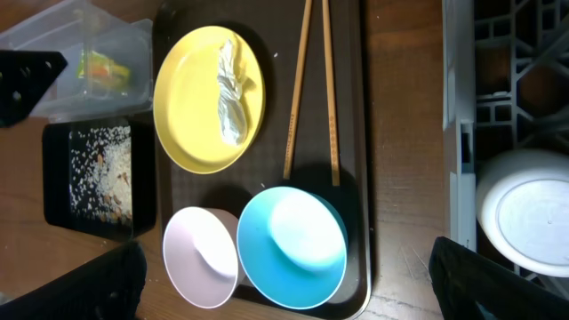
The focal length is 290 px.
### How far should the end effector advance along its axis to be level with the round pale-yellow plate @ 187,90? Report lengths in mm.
About 329 mm.

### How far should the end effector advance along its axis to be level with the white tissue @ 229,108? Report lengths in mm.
About 258 mm.

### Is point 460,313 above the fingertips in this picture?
No.

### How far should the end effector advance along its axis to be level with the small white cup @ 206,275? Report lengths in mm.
About 210 mm.

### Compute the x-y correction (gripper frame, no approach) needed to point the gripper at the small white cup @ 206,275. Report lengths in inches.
The gripper should go 4 in to the left and 9 in down.

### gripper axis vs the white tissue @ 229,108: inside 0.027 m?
No

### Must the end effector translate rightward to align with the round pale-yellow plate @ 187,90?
No

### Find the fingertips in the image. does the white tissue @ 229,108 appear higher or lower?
The white tissue @ 229,108 is higher in the image.

